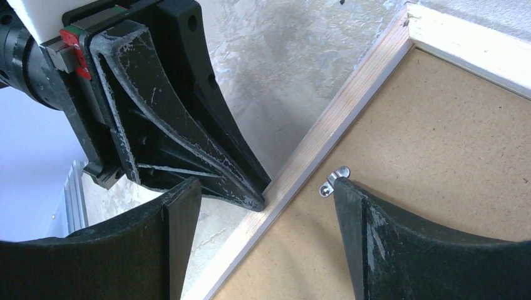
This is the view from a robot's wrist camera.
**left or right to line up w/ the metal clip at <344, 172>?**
right

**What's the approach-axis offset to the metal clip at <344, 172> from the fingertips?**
0.006 metres

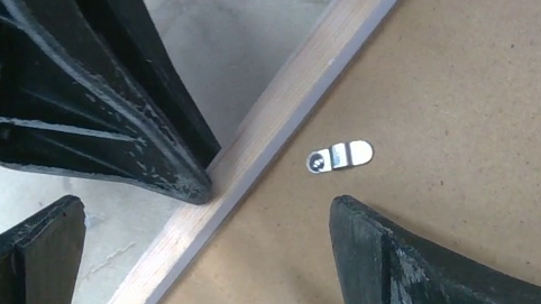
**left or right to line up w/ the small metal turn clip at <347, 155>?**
right

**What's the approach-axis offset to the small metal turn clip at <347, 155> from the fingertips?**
0.016 metres

